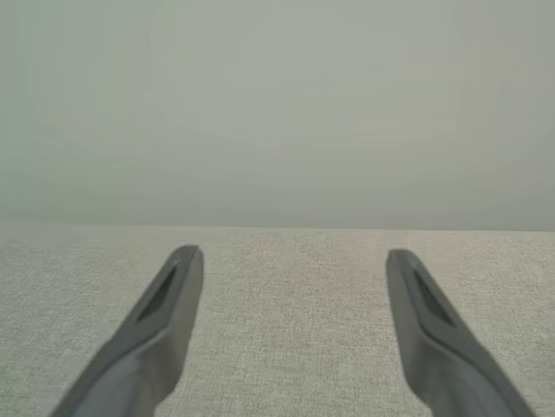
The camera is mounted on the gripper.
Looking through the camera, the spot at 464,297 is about 33.5 cm away.
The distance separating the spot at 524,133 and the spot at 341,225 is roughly 25.8 cm.
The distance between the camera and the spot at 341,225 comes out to 66.2 cm.
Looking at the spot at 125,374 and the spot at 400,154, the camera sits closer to the spot at 125,374.
